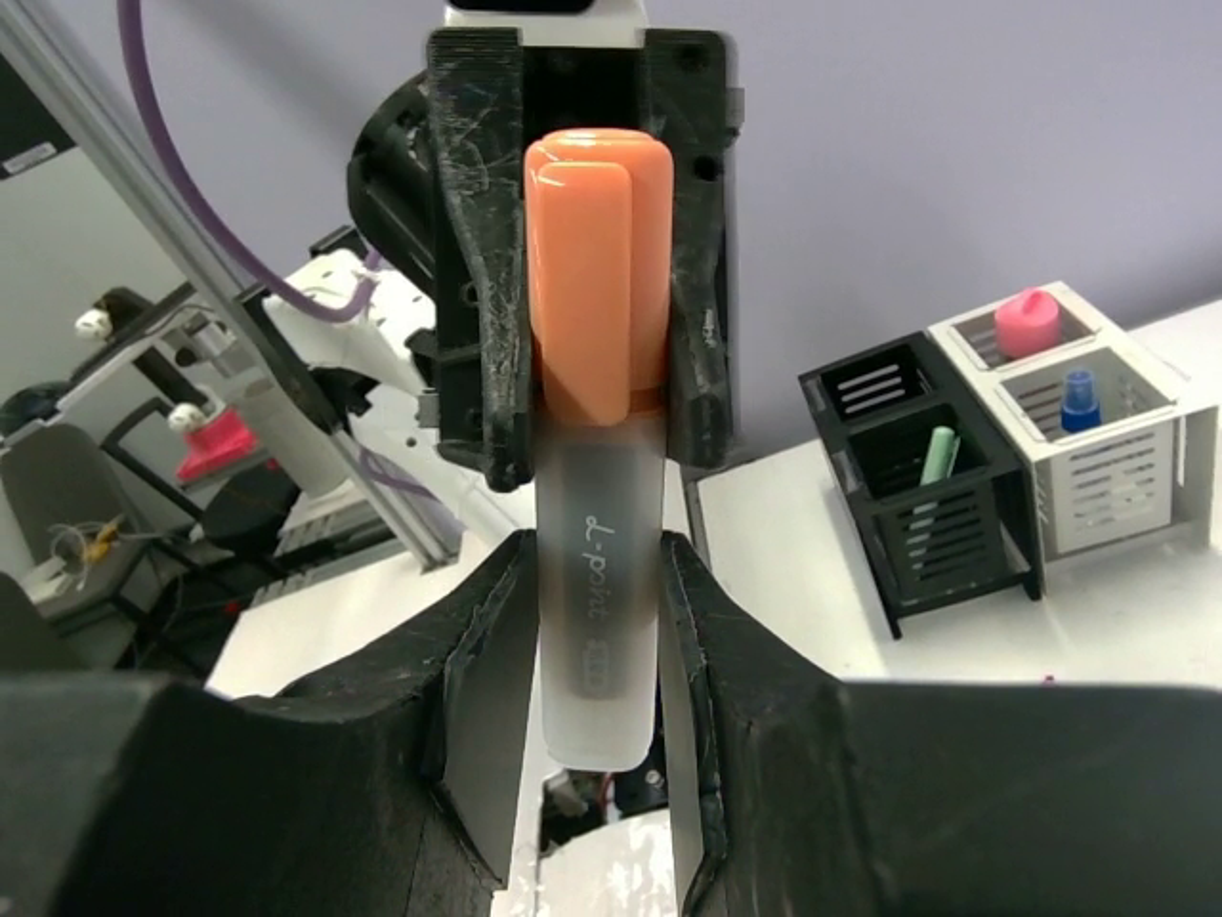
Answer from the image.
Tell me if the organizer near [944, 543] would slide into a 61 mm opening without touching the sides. no
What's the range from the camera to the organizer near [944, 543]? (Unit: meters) 0.512
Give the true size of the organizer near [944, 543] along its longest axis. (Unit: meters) 0.209
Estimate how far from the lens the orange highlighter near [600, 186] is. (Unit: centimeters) 11.2
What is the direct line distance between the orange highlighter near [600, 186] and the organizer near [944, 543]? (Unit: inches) 18.4
